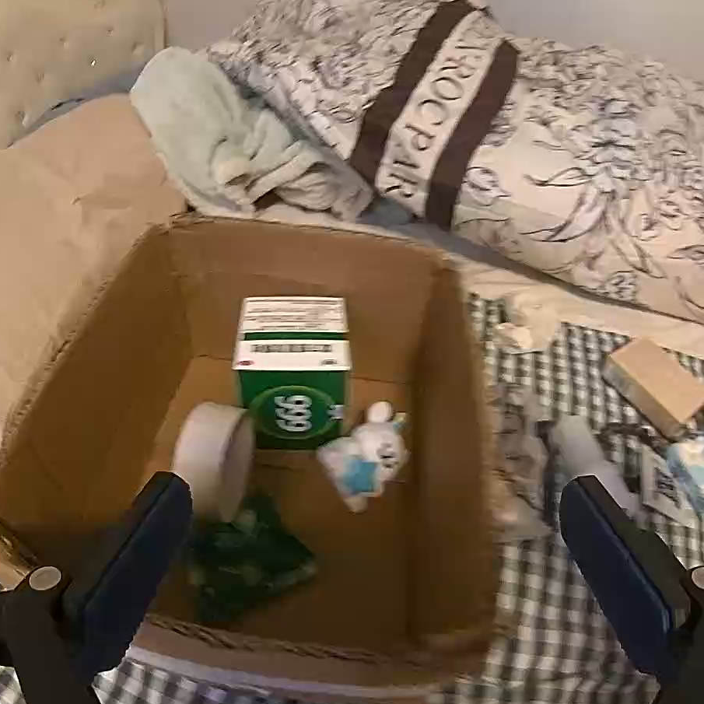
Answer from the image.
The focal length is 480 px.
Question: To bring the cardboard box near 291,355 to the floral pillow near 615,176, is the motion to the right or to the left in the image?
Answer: right

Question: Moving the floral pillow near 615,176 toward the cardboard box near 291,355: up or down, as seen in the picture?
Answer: down

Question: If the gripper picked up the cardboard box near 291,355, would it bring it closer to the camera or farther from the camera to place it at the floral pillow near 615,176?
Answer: farther

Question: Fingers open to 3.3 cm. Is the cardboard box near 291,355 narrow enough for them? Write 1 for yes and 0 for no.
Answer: 0

